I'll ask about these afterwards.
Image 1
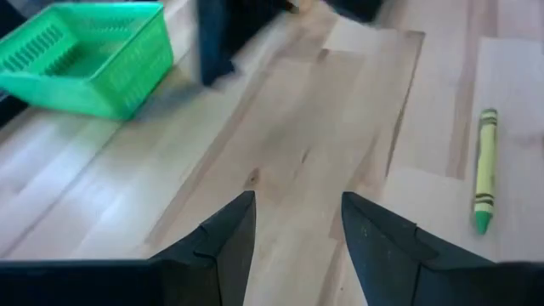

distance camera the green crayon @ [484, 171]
16.5 cm, roughly.
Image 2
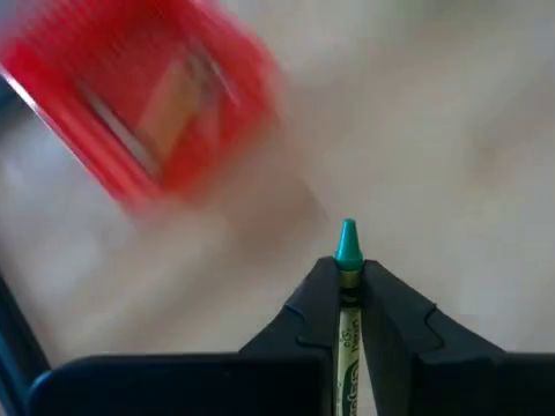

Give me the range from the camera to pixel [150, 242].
25.9 cm from the camera.
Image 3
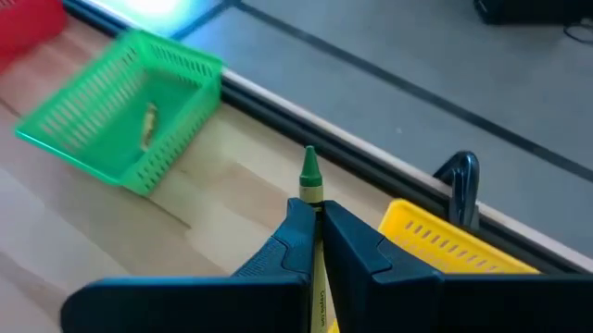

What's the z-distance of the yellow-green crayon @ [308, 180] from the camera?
Roughly 10.8 cm.
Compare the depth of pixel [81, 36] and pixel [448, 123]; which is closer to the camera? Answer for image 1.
That's pixel [448, 123].
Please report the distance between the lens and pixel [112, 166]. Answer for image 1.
It's 22.3 cm away.
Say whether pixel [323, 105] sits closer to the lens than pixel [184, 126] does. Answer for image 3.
no
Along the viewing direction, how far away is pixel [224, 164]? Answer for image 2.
I'd say 25.7 cm.
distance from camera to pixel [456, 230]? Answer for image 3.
21.4 cm from the camera.
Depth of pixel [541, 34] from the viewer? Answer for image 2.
Around 22.0 cm.
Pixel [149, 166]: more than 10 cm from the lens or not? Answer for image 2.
yes
